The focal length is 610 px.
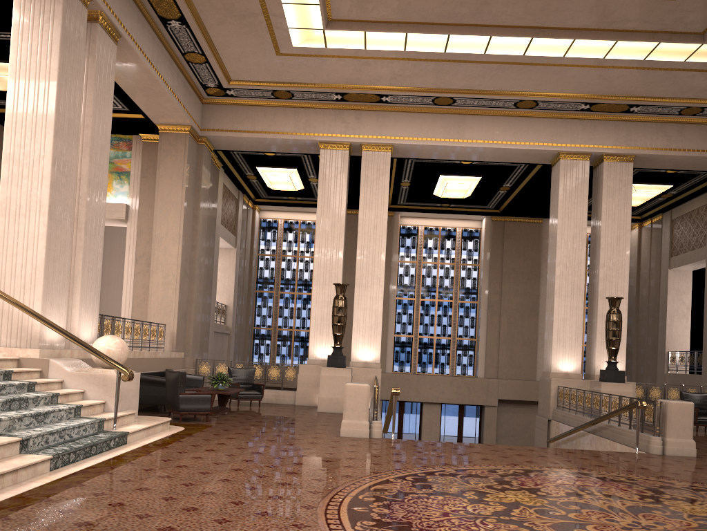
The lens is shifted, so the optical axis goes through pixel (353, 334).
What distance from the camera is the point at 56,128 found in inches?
331

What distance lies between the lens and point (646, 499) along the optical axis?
5.91m

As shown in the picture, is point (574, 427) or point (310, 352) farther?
point (310, 352)

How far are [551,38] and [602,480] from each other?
8.49 metres

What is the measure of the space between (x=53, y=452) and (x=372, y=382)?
9.03 m

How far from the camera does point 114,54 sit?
398 inches

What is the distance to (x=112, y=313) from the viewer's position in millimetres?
22276

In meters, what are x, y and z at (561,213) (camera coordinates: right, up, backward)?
(4.98, 2.92, -14.55)

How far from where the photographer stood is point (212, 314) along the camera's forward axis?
17.0 m

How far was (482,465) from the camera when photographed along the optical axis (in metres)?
7.34

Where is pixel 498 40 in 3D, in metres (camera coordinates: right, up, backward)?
(2.73, 5.56, -11.49)

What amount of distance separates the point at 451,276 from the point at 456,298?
790mm

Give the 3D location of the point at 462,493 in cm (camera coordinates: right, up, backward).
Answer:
(103, -149, -575)

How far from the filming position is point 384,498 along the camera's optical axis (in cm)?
538

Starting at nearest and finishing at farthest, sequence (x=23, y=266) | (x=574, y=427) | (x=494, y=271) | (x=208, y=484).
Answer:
(x=208, y=484) < (x=23, y=266) < (x=574, y=427) < (x=494, y=271)

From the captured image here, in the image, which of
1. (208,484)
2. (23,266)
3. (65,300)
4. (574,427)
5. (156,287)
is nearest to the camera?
(208,484)

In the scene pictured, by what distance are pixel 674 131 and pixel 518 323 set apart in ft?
27.2

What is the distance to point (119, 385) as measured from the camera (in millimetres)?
7596

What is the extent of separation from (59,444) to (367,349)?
8979 millimetres

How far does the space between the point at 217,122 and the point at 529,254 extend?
38.4 ft

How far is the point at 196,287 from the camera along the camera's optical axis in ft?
48.7

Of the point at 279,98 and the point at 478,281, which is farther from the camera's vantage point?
the point at 478,281
